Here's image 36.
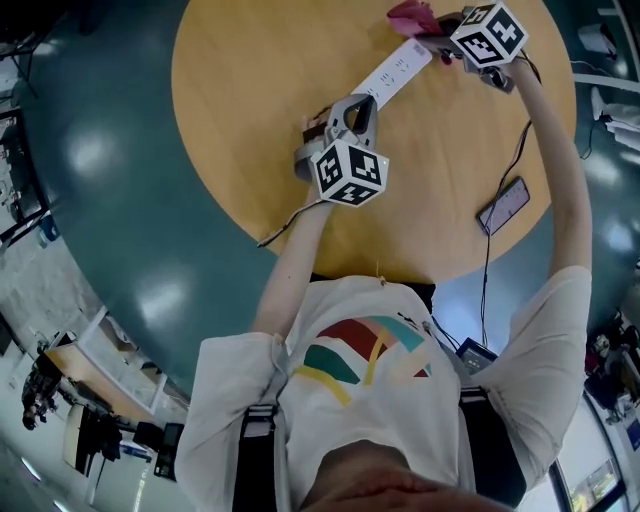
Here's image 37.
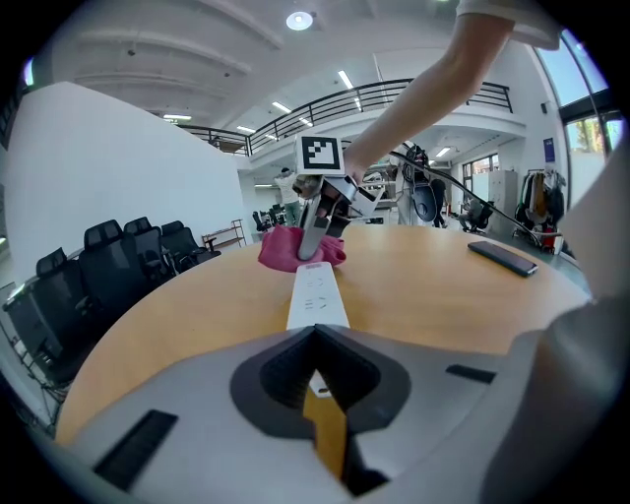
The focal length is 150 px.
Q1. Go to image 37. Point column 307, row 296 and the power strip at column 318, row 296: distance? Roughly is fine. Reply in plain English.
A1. They're about 1 cm apart.

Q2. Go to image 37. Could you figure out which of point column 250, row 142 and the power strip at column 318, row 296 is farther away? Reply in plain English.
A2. My answer is point column 250, row 142.

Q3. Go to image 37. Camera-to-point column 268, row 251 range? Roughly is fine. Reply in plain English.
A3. Looks like 22 cm.

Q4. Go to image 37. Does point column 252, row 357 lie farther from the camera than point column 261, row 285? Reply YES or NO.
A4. NO

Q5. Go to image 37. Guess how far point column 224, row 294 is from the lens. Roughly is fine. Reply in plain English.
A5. Approximately 25 cm.

